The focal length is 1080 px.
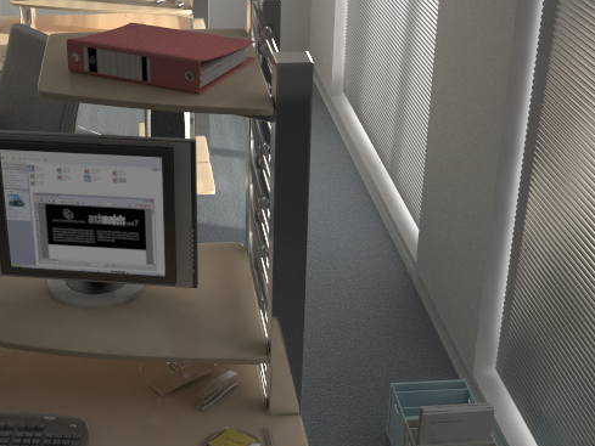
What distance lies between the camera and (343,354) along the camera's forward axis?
3999 mm

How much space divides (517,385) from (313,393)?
0.69 m

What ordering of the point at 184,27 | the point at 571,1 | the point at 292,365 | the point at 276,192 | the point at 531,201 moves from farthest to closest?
the point at 184,27
the point at 531,201
the point at 571,1
the point at 292,365
the point at 276,192

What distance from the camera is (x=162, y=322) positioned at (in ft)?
8.17

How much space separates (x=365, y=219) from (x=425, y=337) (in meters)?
1.00

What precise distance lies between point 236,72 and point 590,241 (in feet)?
3.89

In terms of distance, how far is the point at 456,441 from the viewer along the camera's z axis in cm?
325

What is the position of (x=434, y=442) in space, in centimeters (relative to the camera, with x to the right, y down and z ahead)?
(40, 65, 324)

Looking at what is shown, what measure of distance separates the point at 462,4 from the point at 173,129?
5.23 feet

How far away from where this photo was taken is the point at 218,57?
2260mm

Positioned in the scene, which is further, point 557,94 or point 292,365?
point 557,94

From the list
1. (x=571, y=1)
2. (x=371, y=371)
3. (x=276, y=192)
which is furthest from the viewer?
(x=371, y=371)

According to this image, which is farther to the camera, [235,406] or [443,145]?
[443,145]

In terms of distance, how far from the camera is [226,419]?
2.43 m

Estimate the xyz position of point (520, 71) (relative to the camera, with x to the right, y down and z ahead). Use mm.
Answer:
(673, -463, 3331)

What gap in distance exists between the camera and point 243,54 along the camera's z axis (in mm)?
2343

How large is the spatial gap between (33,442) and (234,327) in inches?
20.4

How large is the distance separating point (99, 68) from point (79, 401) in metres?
0.78

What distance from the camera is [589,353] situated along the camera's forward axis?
3007 mm

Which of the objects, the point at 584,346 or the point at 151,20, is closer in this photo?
the point at 584,346

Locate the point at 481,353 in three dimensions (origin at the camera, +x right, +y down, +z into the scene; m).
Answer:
(0.63, 0.45, 3.79)

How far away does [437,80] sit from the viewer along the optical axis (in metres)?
4.10

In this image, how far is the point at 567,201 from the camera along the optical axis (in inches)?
122
